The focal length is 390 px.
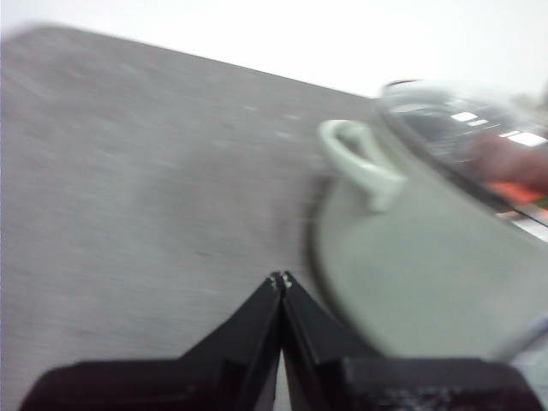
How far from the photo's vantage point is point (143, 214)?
0.321m

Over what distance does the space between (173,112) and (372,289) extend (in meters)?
0.359

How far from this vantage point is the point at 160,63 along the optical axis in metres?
0.632

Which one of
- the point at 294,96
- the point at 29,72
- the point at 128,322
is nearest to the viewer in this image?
the point at 128,322

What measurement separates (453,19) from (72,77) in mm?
659

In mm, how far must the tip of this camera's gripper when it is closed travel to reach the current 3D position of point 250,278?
165

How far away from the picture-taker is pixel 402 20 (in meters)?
0.726

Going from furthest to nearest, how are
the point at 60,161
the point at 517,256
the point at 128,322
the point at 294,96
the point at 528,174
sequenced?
the point at 294,96 → the point at 60,161 → the point at 528,174 → the point at 128,322 → the point at 517,256

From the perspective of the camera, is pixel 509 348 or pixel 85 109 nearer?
pixel 509 348

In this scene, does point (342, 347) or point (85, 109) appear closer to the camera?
point (342, 347)

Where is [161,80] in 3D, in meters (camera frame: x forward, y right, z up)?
(0.572, -0.174, 0.185)

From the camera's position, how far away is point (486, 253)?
19.2cm

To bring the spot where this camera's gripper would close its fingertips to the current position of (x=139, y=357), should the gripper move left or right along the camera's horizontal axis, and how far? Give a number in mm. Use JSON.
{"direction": "left", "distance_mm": 80}

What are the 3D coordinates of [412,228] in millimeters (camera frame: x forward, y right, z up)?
(215, 73, -12)

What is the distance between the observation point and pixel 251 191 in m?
0.391

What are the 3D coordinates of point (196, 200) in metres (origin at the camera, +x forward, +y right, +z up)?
(0.355, -0.077, 0.005)

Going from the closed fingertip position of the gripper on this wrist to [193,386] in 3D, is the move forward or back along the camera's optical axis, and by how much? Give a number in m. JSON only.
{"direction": "back", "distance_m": 0.080}

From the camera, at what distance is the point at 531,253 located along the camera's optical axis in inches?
7.09

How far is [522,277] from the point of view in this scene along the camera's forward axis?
0.608ft

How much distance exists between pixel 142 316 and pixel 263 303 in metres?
0.167

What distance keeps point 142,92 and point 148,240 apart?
295 mm

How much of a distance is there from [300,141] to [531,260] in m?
0.368

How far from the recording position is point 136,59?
61.9 cm

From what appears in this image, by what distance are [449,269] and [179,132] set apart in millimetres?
345

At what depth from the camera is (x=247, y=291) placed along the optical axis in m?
0.283

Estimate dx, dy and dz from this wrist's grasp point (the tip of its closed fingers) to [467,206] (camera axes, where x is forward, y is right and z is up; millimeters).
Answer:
(61, 93, 26)
